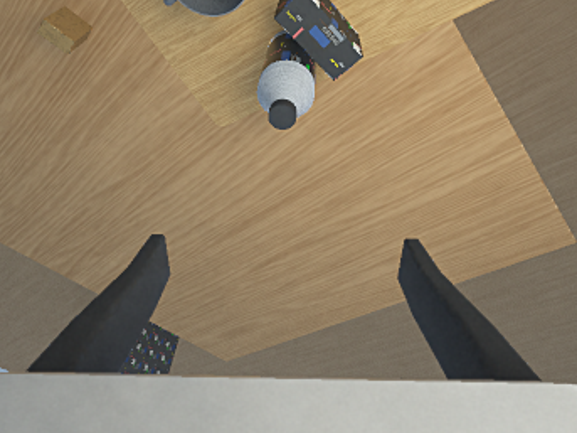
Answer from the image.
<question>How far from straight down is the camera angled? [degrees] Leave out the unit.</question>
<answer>46</answer>
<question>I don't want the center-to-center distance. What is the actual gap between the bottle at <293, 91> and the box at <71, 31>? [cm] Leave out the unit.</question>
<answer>24.2</answer>
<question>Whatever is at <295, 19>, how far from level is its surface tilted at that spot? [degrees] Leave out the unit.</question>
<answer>0</answer>
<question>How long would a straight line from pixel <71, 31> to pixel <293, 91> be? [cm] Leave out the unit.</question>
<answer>31.0</answer>
